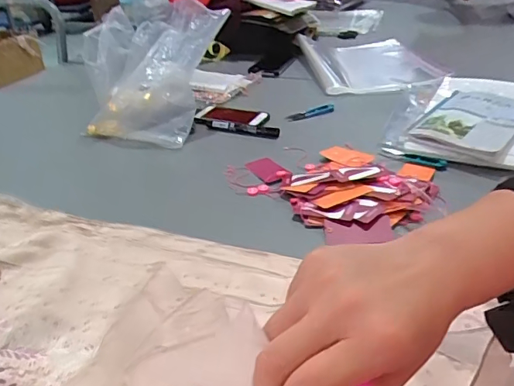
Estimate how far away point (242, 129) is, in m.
0.84
